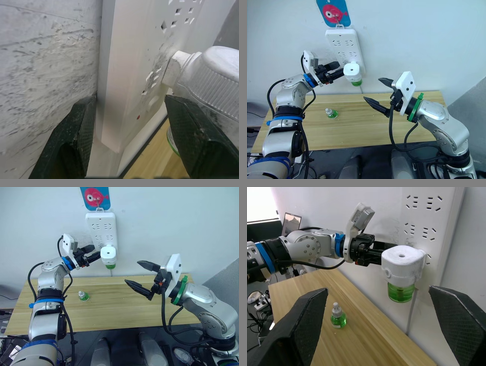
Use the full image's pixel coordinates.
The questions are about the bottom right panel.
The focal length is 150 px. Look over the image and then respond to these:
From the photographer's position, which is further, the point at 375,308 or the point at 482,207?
the point at 375,308

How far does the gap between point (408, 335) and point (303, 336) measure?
39.9 cm

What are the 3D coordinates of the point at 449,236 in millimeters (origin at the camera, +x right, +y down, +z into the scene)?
(116, -56, 200)

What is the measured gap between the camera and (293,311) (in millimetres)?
69

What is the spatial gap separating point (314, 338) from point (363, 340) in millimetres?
323

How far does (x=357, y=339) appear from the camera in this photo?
0.37 meters

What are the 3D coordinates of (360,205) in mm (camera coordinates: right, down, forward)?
(-11, -118, 240)

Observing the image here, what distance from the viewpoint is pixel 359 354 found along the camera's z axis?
1.117 ft

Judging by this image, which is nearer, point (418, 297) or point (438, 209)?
point (438, 209)

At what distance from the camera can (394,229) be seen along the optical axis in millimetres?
316

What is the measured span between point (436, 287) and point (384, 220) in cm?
27.3

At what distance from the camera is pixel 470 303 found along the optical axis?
71mm

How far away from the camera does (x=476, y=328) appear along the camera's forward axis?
0.197 ft

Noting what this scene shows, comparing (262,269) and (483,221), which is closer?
(483,221)

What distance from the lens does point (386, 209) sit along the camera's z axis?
314 mm

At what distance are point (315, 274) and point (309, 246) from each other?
0.40 m

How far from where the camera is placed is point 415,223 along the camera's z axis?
23.0 cm

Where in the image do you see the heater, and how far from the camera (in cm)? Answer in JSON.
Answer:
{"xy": [402, 263], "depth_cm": 19.6}
